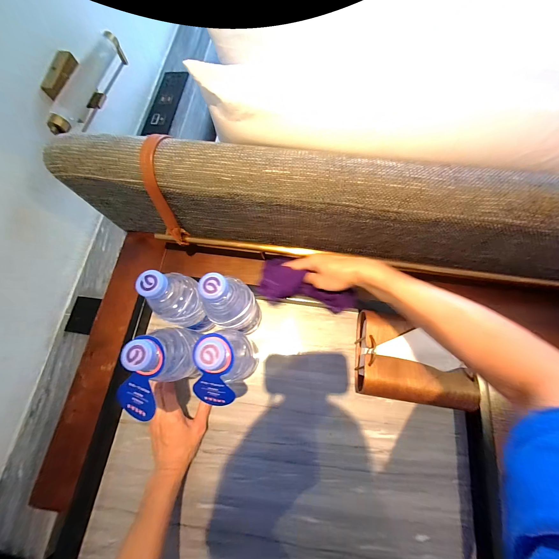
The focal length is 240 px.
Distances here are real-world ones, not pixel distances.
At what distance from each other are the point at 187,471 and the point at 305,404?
21.1cm

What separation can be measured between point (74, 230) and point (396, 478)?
0.83m

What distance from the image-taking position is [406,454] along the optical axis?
0.39m

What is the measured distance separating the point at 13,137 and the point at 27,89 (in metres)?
0.12

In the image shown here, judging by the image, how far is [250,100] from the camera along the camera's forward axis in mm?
349

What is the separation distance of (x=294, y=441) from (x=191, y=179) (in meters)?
0.43

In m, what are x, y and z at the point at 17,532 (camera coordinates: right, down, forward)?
(-0.488, 0.470, 0.456)

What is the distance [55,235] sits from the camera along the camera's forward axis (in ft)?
1.79

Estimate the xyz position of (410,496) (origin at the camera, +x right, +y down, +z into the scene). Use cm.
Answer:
(19.9, 32.9, 37.1)

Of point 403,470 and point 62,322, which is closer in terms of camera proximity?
point 403,470

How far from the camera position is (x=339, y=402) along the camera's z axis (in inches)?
15.94

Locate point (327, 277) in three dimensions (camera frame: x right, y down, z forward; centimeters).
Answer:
(7.3, -0.3, 37.3)

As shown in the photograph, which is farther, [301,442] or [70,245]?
[70,245]

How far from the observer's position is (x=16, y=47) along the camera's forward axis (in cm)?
47.1

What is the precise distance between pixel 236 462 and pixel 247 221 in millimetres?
391

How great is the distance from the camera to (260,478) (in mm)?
385

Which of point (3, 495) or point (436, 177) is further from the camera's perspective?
point (3, 495)

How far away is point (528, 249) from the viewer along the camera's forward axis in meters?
0.38

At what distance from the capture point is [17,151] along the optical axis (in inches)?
18.02

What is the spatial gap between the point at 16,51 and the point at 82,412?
2.272 feet

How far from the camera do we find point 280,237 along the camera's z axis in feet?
1.52

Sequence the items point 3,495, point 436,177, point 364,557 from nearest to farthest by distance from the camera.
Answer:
point 436,177 → point 364,557 → point 3,495

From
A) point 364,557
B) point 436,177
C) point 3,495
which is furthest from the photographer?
point 3,495
